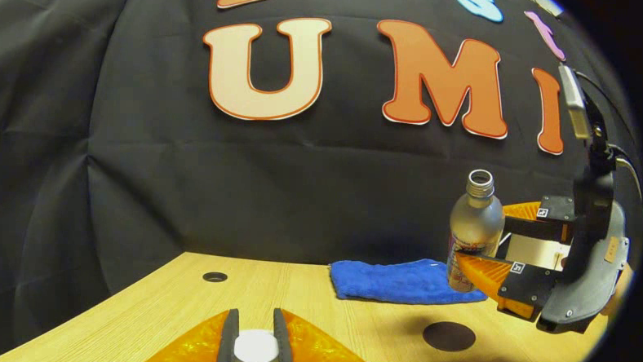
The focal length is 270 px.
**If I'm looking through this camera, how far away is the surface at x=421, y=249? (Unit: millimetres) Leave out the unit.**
656

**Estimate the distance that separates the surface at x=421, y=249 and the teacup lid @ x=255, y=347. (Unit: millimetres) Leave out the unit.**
654

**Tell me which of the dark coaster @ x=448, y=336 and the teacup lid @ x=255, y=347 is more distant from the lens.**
dark coaster

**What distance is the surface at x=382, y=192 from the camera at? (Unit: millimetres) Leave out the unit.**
628

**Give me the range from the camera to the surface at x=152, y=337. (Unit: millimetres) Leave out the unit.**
232

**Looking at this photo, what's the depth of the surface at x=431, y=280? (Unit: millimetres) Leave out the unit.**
495

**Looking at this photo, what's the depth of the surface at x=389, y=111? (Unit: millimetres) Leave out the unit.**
592

